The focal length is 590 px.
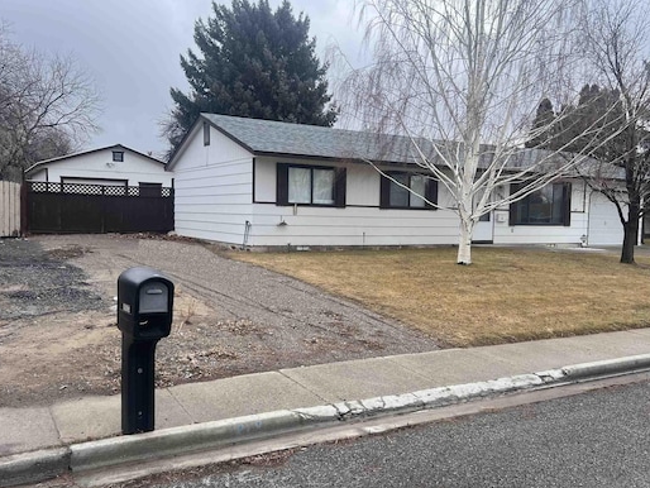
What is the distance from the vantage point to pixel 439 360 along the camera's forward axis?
7006mm

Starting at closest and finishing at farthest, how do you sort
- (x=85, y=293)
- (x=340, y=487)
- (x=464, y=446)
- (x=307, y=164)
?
1. (x=340, y=487)
2. (x=464, y=446)
3. (x=85, y=293)
4. (x=307, y=164)

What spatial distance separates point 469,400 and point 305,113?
30.7 m

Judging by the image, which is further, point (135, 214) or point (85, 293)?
point (135, 214)

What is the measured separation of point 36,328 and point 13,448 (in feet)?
11.6

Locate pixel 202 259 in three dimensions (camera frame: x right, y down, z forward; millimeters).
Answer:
(-3003, 395, 14686)

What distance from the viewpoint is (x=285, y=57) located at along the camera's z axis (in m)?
35.3

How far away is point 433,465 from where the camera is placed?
13.7ft

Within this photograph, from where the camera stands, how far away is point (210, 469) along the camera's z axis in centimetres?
414

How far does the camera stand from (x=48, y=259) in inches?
536

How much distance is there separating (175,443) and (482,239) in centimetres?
1806

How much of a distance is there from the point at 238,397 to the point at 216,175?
46.9 ft

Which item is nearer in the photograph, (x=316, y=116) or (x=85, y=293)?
(x=85, y=293)

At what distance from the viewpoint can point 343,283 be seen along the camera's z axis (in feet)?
38.2

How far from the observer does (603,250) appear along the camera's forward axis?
21425 mm

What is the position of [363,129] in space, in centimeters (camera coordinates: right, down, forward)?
(96, -283, 1463)

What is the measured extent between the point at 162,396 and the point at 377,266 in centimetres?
939

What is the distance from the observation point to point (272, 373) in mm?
6176

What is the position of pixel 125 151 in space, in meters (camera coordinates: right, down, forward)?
(-11.09, -5.17, 33.63)

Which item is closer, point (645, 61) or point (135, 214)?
point (645, 61)

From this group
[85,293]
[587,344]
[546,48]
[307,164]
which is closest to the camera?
[587,344]

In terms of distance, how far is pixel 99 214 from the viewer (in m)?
21.8

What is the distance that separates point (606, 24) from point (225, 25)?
26343 mm
